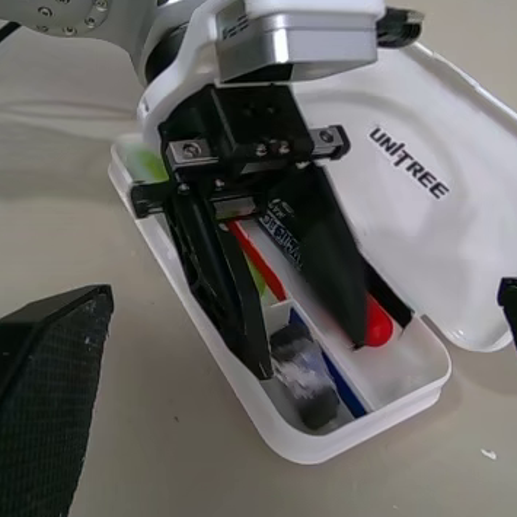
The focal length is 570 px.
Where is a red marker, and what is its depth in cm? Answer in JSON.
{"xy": [375, 326], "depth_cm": 24.0}
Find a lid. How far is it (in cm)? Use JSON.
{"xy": [488, 210], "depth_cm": 25.2}
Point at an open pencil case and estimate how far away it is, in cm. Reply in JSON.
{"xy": [388, 398], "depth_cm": 22.8}
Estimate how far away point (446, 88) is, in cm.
27.0
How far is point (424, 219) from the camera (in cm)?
26.7
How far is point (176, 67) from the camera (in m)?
0.193
